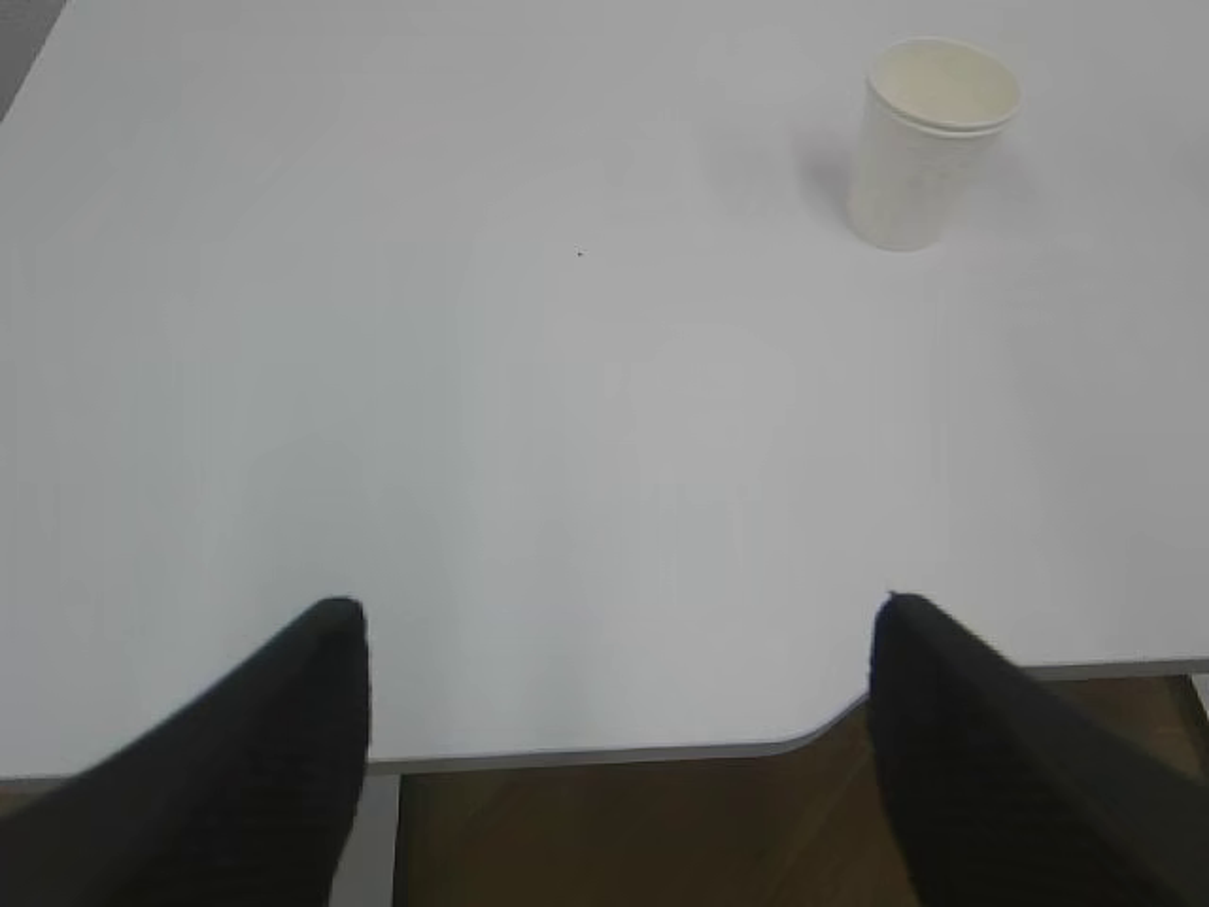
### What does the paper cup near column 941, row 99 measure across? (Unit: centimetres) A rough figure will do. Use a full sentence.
In reality, the paper cup near column 941, row 99 is 6 cm wide.

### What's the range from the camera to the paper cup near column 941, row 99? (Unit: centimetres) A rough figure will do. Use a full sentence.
Relative to the camera, the paper cup near column 941, row 99 sits at a depth of 47 cm.

